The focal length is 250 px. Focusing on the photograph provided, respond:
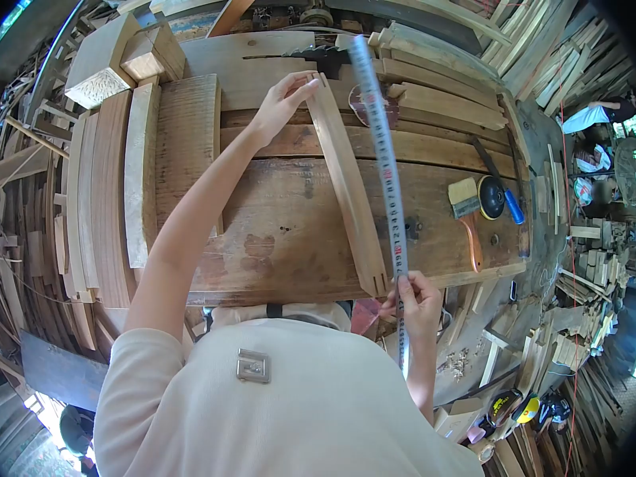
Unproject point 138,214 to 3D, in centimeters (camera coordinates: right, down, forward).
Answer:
(-24.1, -3.5, 26.5)

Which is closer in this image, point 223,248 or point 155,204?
point 155,204

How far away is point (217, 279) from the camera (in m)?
0.363

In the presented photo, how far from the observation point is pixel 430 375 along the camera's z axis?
0.285 metres

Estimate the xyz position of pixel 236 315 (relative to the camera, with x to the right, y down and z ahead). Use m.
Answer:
(-0.128, 0.122, 0.357)

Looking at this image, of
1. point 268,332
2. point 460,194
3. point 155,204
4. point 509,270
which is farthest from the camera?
point 509,270

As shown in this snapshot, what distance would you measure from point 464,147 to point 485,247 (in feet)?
0.700

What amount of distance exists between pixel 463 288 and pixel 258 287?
1499 millimetres

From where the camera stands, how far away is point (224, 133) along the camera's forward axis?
0.349 metres

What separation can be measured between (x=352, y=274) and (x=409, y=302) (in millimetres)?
117

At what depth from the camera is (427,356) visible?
284 mm

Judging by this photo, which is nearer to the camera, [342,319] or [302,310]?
[302,310]

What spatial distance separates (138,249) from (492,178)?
0.663 metres

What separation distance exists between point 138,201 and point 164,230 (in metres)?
0.089

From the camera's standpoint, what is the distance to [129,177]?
0.259m

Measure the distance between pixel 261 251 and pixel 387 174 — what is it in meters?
0.216

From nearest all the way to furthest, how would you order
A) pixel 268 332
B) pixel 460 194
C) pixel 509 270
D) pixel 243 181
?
pixel 268 332 < pixel 243 181 < pixel 460 194 < pixel 509 270

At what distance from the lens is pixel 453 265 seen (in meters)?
0.427

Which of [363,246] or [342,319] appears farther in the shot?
[342,319]

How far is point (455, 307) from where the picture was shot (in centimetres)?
134.7

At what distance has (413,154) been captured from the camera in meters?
0.397

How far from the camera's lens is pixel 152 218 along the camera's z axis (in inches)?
11.26

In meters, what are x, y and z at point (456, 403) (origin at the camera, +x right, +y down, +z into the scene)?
(0.574, 0.655, 0.700)
